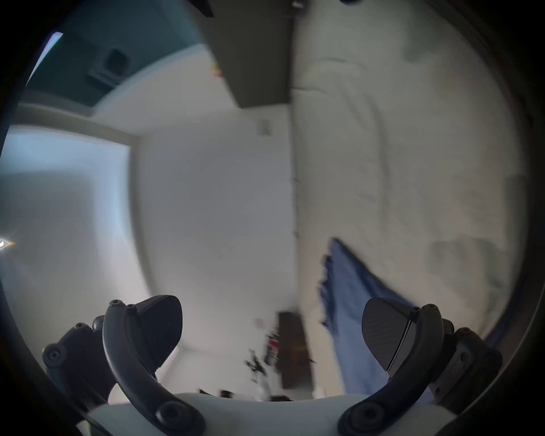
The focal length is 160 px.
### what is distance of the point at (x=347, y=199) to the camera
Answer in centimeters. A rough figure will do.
33 cm

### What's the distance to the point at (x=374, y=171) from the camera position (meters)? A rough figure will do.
0.21 m

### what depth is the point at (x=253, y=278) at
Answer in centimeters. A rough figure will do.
162 cm

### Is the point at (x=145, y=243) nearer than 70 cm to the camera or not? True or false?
False

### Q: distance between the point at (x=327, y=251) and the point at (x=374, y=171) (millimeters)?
402 mm

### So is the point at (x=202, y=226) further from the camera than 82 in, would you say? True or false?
False

